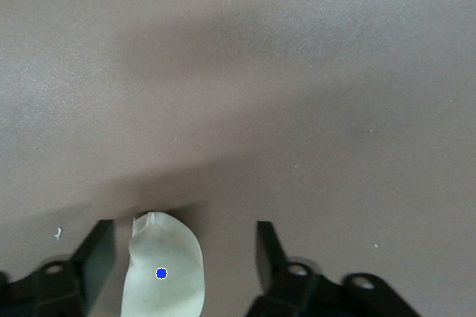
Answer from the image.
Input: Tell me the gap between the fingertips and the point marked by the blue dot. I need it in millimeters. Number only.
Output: 16
